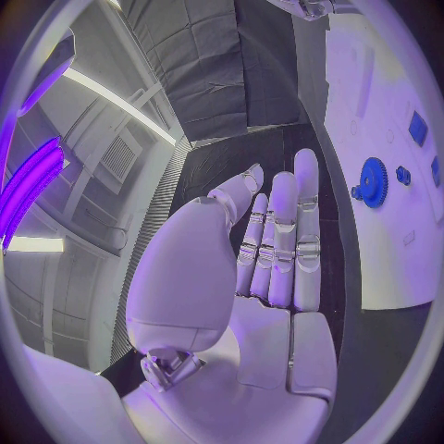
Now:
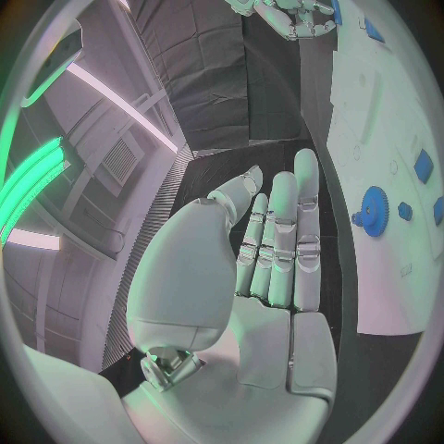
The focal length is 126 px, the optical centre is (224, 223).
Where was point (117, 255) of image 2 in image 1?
[120, 252]
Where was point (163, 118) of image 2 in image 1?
[159, 112]
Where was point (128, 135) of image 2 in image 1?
[125, 132]
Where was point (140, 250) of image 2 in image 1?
[142, 244]
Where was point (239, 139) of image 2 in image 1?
[237, 126]
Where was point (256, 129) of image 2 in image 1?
[254, 115]
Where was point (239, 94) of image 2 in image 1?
[235, 81]
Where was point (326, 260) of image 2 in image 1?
[328, 242]
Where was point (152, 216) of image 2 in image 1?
[153, 210]
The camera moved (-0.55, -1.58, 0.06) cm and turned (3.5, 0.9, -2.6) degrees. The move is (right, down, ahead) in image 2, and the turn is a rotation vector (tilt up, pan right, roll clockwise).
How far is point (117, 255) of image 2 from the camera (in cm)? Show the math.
In image 1: (120, 252)
Lens distortion: too large to triangulate
Depth ≈ 117.9 cm
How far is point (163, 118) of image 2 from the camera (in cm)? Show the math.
In image 1: (159, 112)
Lens distortion: too large to triangulate
Depth ≈ 224.6 cm
